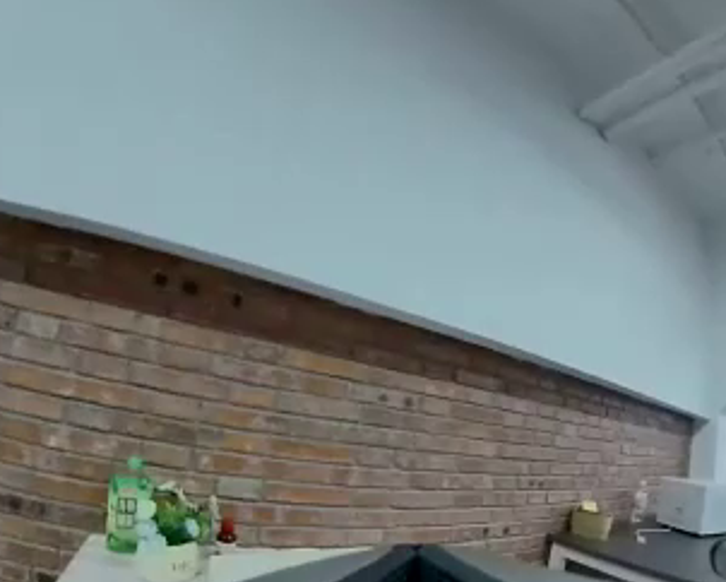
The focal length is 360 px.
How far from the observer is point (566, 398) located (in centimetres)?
135.3

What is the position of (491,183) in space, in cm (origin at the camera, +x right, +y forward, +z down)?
(44.3, 124.8, -39.4)

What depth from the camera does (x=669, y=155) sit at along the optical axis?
2.126 meters

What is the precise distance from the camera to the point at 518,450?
1.171 meters

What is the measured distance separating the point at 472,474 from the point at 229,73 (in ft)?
4.607

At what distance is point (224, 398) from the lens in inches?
33.54

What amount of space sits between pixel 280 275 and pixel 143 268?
34.7 centimetres

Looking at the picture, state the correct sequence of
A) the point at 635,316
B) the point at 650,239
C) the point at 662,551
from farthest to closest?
the point at 650,239
the point at 635,316
the point at 662,551

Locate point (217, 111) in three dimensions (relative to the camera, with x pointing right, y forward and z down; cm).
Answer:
(-36.6, 89.1, -45.5)

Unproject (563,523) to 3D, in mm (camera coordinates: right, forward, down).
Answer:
(850, 1183, 974)

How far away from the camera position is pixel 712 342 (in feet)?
7.086

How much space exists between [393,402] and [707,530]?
1.675 m

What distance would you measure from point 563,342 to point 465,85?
1.064 meters

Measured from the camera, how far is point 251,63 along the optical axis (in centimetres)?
96.7

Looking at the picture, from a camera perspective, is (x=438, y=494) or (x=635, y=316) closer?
(x=438, y=494)

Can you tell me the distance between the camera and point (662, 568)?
69.6cm

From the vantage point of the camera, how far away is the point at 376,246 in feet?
3.197

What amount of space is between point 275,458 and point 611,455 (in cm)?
162.6

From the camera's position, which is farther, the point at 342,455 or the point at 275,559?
the point at 342,455

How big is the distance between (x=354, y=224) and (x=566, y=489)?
1364 millimetres

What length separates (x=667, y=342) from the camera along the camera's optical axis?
1.668 m

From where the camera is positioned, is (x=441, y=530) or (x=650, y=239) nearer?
(x=441, y=530)

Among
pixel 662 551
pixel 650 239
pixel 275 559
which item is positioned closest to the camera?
pixel 275 559
